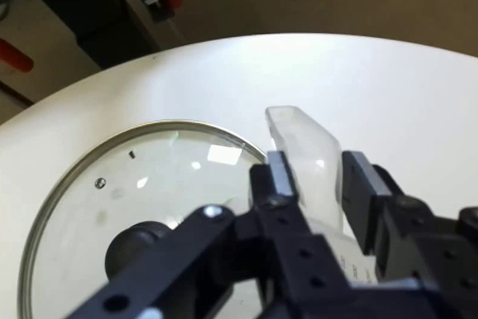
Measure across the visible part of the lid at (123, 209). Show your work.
True size ~ 22.6 cm
Endpoints: (19, 278), (236, 136)
Size in the image = sqrt((236 - 19)**2 + (278 - 136)**2) = 259 px
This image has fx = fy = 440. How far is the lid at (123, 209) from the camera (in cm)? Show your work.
Distance from the camera = focal length * true size / size in the image = 440 * 22.6 / 259 = 38.4 cm
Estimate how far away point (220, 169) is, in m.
0.380
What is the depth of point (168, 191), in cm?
38.4
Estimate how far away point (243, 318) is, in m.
0.332
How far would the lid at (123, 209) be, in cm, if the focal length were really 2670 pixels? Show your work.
Distance from the camera = focal length * true size / size in the image = 2670 * 22.6 / 259 = 233.0 cm
